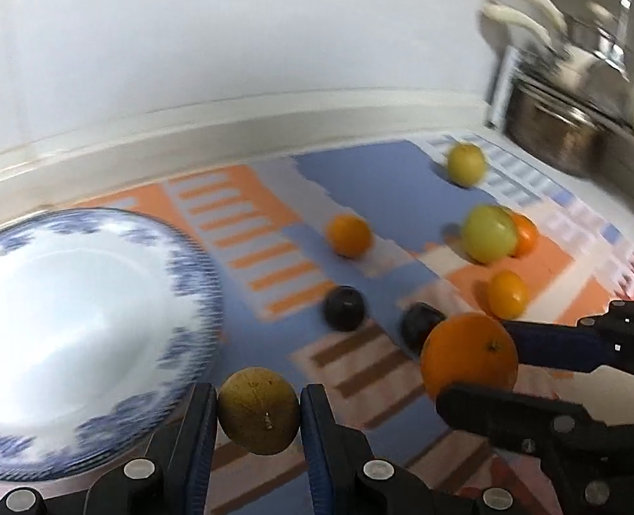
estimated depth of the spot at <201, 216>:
30.6 cm
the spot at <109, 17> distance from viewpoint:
25.0 cm
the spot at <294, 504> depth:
15.1 cm
